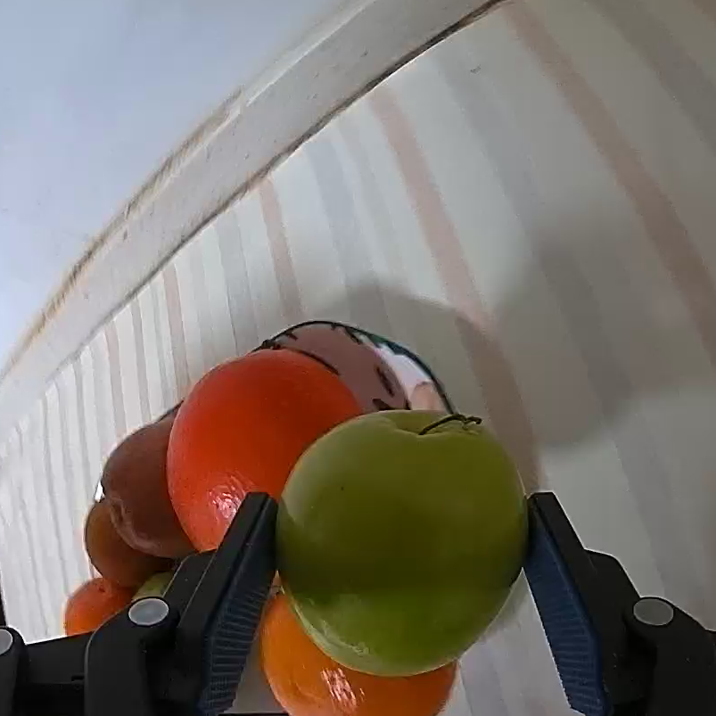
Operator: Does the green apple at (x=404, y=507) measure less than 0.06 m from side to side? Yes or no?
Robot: Yes
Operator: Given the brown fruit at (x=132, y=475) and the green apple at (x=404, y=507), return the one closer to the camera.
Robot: The green apple
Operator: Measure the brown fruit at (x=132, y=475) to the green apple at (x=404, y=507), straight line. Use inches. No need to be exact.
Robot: 6 in
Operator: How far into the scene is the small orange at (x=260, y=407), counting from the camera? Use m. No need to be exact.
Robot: 0.17 m
